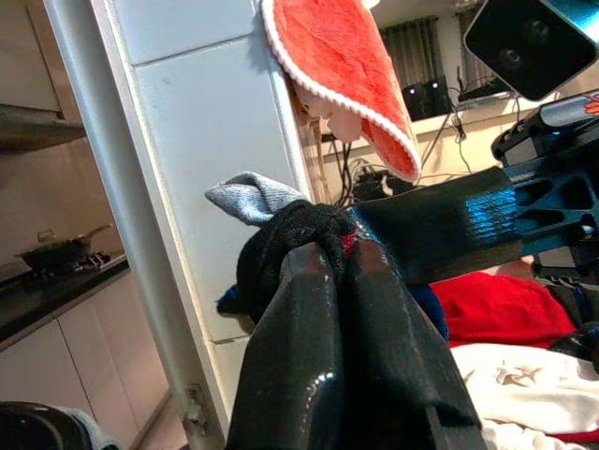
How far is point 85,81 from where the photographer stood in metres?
0.32

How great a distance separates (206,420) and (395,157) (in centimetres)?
35.4

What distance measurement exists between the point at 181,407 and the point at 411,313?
0.40 m

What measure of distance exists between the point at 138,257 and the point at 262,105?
0.591 feet

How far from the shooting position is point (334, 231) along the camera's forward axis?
102 millimetres

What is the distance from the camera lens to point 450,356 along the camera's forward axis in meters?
0.06

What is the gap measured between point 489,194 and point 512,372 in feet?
0.98

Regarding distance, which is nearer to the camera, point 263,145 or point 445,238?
point 445,238

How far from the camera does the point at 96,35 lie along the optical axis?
0.32 meters

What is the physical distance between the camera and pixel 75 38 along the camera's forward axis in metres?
0.31

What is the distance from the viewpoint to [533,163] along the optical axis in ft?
0.38

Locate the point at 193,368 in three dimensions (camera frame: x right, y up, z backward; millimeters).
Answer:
(-109, -143, -381)

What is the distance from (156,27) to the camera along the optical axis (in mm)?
322

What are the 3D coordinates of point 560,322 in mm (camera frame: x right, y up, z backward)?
(282, -102, -406)

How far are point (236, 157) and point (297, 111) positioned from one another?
0.08 meters

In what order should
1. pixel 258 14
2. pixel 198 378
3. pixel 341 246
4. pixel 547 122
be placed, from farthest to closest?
pixel 198 378 > pixel 258 14 > pixel 547 122 > pixel 341 246

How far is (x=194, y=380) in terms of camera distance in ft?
1.26

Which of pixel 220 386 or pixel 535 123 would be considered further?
pixel 220 386

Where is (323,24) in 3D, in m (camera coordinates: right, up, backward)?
(0.022, 0.196, -0.361)

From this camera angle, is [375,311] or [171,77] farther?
[171,77]

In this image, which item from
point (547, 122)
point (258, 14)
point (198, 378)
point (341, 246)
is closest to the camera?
point (341, 246)

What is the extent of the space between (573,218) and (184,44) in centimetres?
32.1

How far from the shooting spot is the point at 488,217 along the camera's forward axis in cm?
11.1
